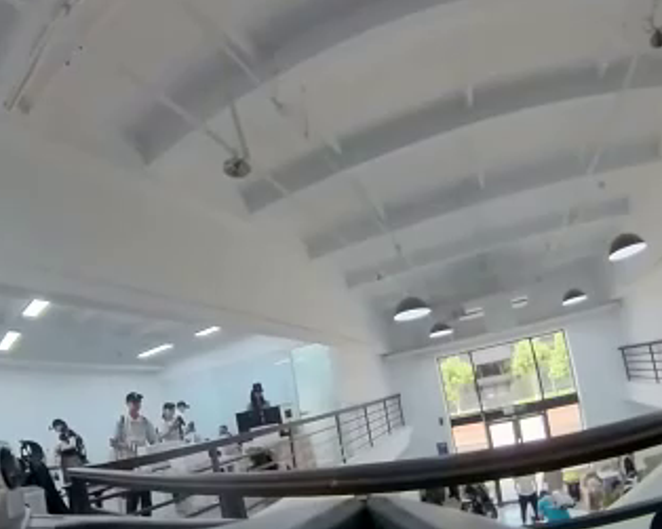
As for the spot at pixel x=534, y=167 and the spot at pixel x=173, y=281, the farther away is the spot at pixel x=534, y=167.
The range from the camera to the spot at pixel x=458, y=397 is 570 centimetres.
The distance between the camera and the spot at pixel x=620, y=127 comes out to 300 centimetres.
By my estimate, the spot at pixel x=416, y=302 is 407 centimetres from the camera.
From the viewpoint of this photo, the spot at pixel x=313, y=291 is 496 centimetres away.
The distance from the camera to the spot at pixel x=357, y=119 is 316 centimetres.
